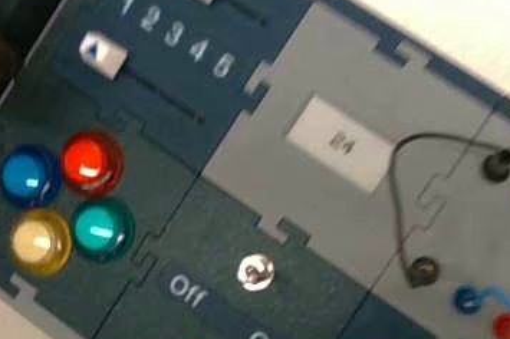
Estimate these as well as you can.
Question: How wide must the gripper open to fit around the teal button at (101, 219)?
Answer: around 2.9 centimetres

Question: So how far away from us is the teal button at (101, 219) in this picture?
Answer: around 29.5 centimetres

